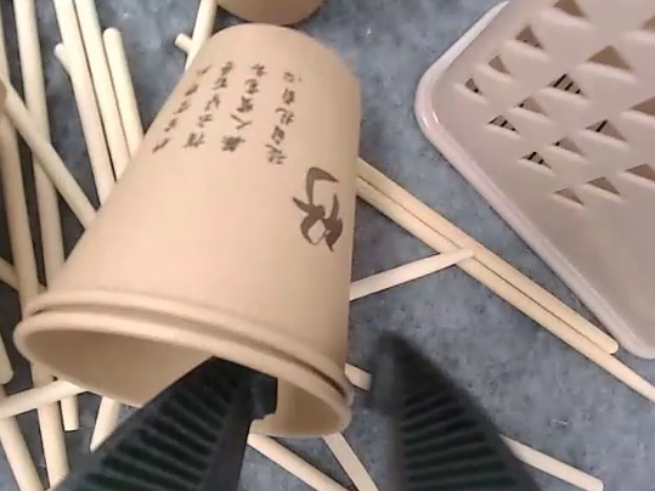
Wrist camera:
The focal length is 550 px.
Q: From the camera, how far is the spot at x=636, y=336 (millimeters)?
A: ~207mm.
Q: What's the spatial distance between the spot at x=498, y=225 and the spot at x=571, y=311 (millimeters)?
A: ~42mm.
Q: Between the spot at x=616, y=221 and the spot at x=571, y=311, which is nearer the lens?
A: The spot at x=616, y=221.
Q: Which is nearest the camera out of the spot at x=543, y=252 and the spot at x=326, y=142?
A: The spot at x=326, y=142.
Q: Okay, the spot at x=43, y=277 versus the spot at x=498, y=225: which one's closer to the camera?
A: The spot at x=43, y=277.
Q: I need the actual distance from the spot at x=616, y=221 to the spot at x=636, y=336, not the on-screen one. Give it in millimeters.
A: ~62mm.
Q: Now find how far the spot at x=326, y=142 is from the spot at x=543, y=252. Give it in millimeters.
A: ~113mm.
